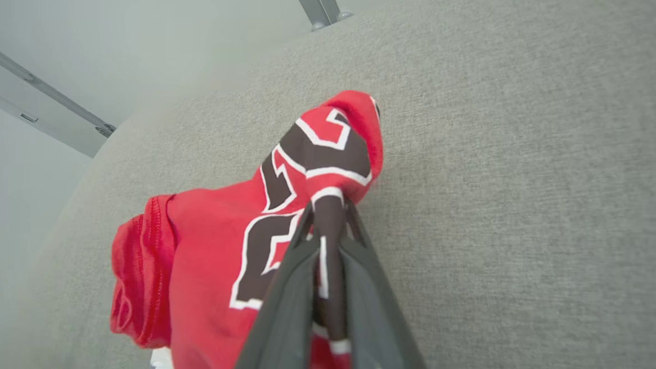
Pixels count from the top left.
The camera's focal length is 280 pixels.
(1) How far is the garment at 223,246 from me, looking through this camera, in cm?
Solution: 14 cm.
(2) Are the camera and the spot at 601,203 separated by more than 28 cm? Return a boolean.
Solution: False
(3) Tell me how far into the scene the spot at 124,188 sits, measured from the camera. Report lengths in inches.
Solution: 14 in.
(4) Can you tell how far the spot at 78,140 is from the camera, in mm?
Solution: 1037 mm.
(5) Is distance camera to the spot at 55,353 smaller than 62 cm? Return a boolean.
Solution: True
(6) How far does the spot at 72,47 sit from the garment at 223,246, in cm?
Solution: 106 cm.
